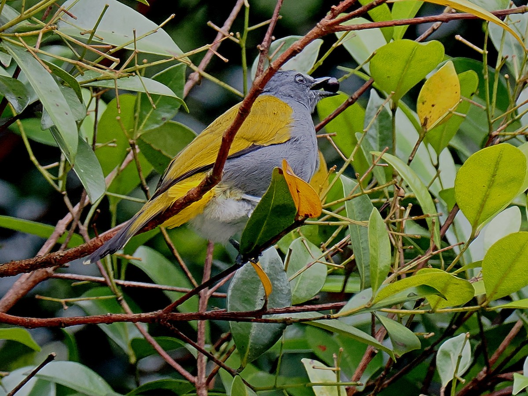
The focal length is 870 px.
Width-wise, the green leaf at pixel (254,300) comes in at 1.1 inches.
The camera is separated from the bird by 19.7 inches.
The real width of the bird is roughly 2.0 inches.
Measured from the camera, the green leaf at pixel (254,300) is 16.3 inches away.
The overall length of the bird works out to 7.0 inches.
The estimate for the length of the green leaf at pixel (254,300) is 2.2 inches.
